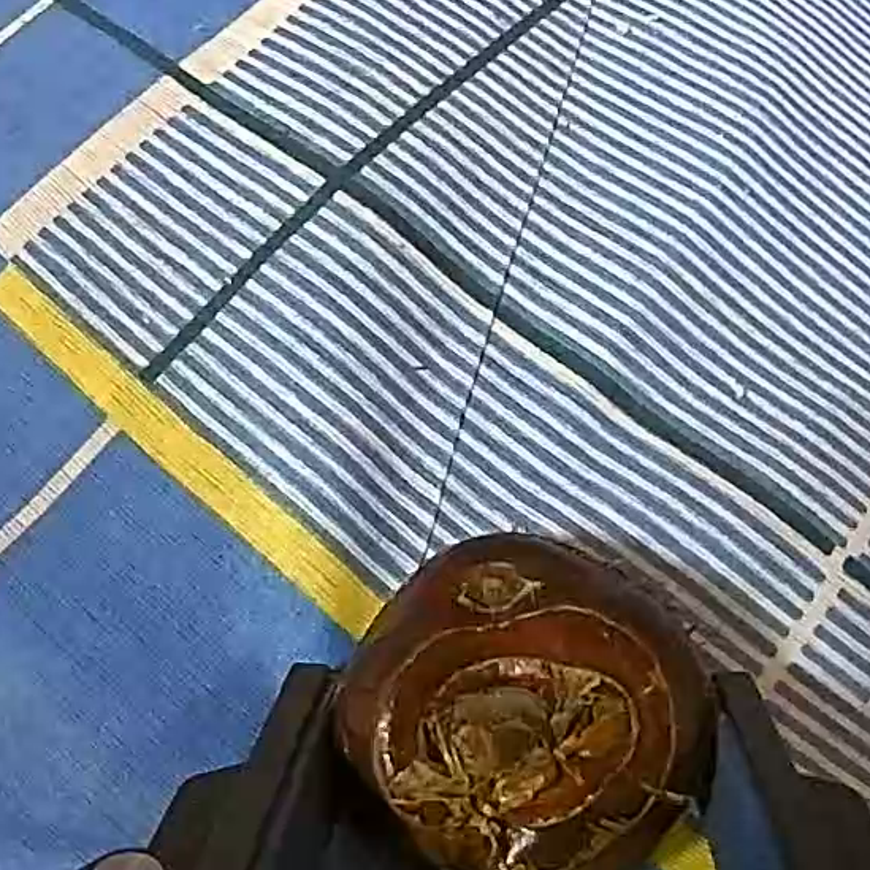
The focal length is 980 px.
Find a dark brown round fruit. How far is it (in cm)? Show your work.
Position in the image: (526, 712)
Opposite edges: (414, 575), (638, 864)
Span in pixels = √((638 - 414)² + (864 - 575)²) = 366 px
True span ≈ 4.2 cm
Distance = focal length · true span / span in pixels = 980 · 4.2 / 366 = 11.2 cm
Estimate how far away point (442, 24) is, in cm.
16.4
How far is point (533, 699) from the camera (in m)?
0.103
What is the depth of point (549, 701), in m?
0.103
